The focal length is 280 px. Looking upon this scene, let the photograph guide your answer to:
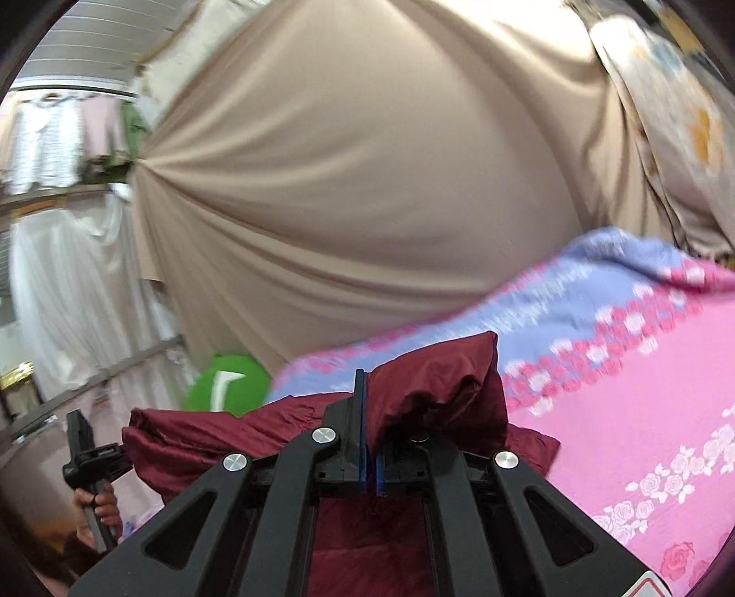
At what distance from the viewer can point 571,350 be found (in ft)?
1.287

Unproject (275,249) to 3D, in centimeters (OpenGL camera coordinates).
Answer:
(-26.9, 16.9, -76.3)

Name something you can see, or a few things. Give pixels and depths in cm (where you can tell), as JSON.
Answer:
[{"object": "jacket", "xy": [436, 391], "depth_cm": 7.7}, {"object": "blue band", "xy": [596, 294]}]

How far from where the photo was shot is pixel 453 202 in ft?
2.015

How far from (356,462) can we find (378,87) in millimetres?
730

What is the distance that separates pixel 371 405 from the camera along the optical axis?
90 millimetres

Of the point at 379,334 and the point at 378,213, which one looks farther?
the point at 379,334

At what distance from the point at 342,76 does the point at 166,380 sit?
1.163m

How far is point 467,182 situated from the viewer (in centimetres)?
59.0

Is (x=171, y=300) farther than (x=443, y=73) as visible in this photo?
Yes

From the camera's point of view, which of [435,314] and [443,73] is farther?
[435,314]

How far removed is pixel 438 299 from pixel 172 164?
95.3 cm

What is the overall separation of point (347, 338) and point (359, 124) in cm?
60.8

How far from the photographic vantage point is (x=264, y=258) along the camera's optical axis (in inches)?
31.29

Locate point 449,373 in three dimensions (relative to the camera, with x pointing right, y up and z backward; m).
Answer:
(0.023, -0.019, -0.080)

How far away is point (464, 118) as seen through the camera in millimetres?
529

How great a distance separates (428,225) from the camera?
2.123 ft

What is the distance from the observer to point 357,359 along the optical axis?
85.2cm
